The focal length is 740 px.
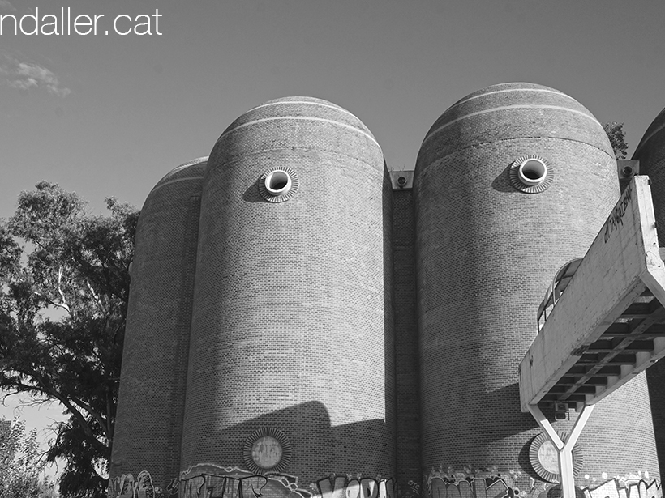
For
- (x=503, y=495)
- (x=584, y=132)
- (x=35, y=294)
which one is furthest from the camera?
(x=35, y=294)

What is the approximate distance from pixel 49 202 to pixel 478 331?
25.6 meters

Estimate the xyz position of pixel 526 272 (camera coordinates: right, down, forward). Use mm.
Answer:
(6257, 758, 23950)

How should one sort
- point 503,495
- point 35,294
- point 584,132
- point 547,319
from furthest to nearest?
point 35,294 → point 584,132 → point 503,495 → point 547,319

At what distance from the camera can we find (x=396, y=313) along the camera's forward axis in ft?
89.7

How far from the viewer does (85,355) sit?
3739cm

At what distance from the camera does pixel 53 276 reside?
39.0 meters

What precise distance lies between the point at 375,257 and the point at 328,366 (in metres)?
4.64

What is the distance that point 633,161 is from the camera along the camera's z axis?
28782 millimetres

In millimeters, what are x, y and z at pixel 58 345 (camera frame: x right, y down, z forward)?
(-13681, 4823, 36937)

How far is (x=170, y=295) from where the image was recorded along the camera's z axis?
29535 millimetres

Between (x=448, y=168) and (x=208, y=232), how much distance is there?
355 inches

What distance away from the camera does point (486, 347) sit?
2339 centimetres

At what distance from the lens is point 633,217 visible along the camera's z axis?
11066mm

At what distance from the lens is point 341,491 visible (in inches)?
885

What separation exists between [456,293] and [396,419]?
4.90 m

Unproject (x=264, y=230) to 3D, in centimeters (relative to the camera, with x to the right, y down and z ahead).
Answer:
(-232, -64, 2542)

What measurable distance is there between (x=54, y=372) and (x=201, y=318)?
13948 millimetres

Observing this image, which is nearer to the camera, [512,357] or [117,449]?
[512,357]

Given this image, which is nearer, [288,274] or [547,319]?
[547,319]

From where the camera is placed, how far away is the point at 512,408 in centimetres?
2246

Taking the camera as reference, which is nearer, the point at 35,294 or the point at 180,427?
the point at 180,427

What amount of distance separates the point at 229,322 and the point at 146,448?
659 centimetres
